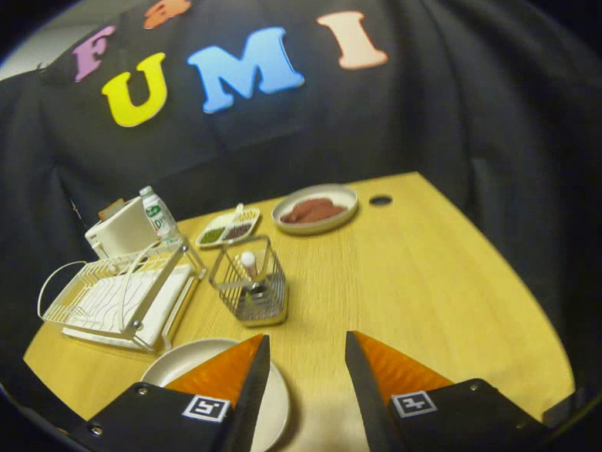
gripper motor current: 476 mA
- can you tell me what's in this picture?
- a gripper with orange and black fingers reaches over a light wooden table holding plates, a wire rack, a metal basket and a bottle, with colorful letters on a dark cloth behind.
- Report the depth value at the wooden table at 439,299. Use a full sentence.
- The distance from the camera to the wooden table at 439,299 is 26.8 centimetres.
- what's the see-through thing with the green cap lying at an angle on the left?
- a plastic bottle
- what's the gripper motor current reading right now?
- 476 mA
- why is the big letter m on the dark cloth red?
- the letter m is actually blue, not red.
